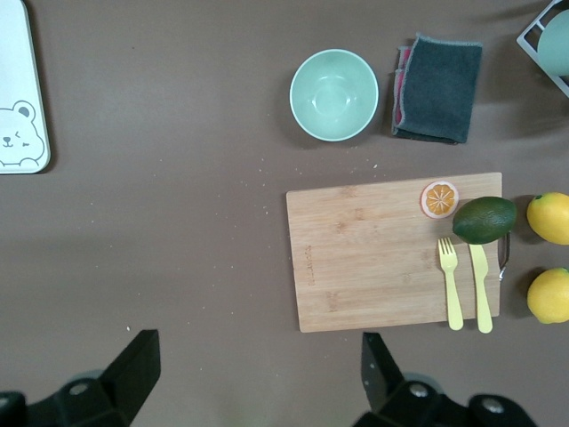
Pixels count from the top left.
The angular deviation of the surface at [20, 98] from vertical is 89 degrees.
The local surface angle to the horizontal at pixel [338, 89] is 16 degrees.
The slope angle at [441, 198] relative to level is 1 degree.
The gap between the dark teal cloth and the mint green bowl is 1.3 inches.
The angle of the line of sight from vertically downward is 11 degrees.
